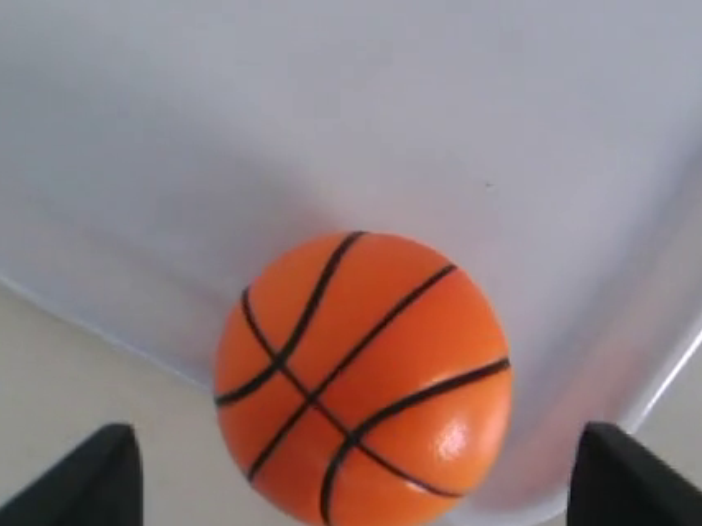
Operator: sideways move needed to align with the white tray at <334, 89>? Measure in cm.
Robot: left: 0.5 centimeters
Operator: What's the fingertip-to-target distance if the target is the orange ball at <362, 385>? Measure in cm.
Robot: 2.2 centimeters
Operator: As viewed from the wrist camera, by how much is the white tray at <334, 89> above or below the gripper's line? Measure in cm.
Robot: up: 4.6 centimeters
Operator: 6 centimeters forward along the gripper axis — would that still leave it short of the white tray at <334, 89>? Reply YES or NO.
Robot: YES
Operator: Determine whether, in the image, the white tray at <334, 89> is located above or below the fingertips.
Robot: above
